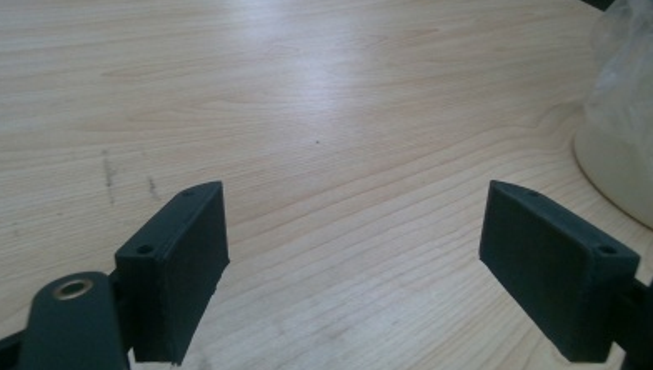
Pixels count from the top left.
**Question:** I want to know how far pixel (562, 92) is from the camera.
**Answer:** 34.3 cm

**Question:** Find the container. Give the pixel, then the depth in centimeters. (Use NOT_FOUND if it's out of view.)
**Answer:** (630, 134), 22.9 cm

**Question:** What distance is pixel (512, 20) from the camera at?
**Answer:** 44.0 cm

